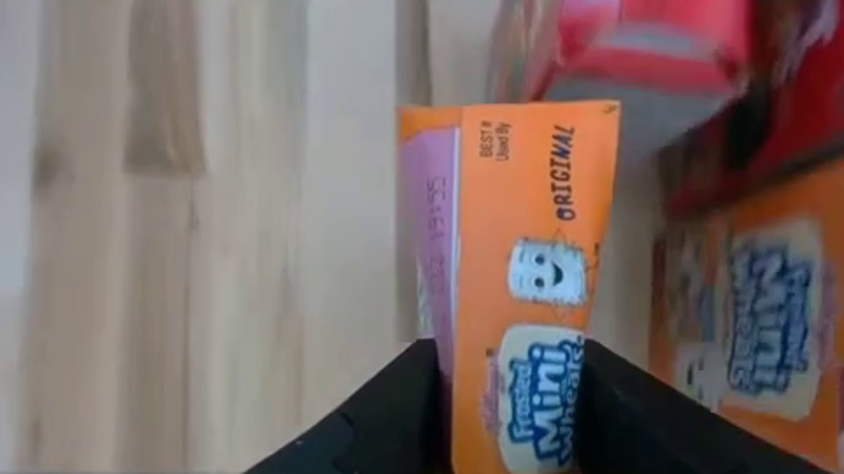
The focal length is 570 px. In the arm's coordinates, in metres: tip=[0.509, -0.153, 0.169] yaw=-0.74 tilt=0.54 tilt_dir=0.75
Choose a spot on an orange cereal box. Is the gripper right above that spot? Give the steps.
Orange cereal box: pixel (513, 301)
Where the gripper would land: (501, 365)
Offset right in the picture ≈ -0.002 m
Offset up in the picture ≈ 0.009 m
Picture right, in the arm's axes = (cos(yaw), sin(yaw)) = (cos(-0.74), sin(-0.74)) = (0.738, -0.674)
Picture up, in the arm's axes = (-sin(yaw), cos(yaw)) = (0.674, 0.738)
Move = offset right × picture right + offset up × picture up = -0.002 × (0.738, -0.674) + 0.009 × (0.674, 0.738) = (0.005, 0.008) m
New position = tip + move = (0.509, -0.153) + (0.005, 0.008) = (0.514, -0.145) m
Distance to move = √(0.005² + 0.008²) = 0.009 m
Lined up (within 0.02 m)? 0.009 < 0.02, so yes
